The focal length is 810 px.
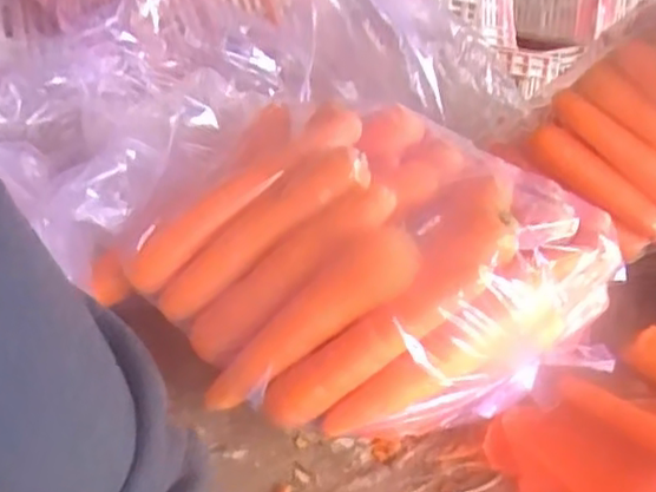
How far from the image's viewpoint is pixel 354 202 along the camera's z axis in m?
0.647

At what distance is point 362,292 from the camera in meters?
0.604

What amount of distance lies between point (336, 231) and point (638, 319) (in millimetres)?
414

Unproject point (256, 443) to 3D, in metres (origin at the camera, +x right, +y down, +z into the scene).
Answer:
(-0.059, 0.166, 0.679)

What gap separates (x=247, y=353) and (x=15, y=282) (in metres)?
0.409

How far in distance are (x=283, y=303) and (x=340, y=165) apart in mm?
120

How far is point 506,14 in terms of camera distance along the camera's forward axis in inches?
60.85

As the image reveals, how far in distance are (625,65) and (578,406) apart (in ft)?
1.151

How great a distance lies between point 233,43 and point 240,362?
1.307 feet

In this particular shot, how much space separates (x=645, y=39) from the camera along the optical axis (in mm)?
797

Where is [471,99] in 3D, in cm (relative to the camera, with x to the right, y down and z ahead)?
(18.5, -18.8, 104.2)

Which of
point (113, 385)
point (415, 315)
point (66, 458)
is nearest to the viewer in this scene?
point (66, 458)

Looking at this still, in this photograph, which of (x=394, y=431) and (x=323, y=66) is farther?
(x=323, y=66)

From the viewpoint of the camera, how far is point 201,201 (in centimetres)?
69.9

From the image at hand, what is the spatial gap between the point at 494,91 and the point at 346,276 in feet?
1.665

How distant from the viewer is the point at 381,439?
67.6cm

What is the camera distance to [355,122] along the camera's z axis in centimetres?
69.4

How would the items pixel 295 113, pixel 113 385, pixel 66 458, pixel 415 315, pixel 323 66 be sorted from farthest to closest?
pixel 323 66 → pixel 295 113 → pixel 415 315 → pixel 113 385 → pixel 66 458

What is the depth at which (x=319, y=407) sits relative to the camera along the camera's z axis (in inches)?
24.83

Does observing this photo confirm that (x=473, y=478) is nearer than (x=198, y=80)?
Yes

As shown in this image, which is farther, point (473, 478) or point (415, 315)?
point (473, 478)

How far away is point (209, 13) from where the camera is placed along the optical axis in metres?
0.984

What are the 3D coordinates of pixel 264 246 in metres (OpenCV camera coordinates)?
(-0.052, 0.000, 0.678)
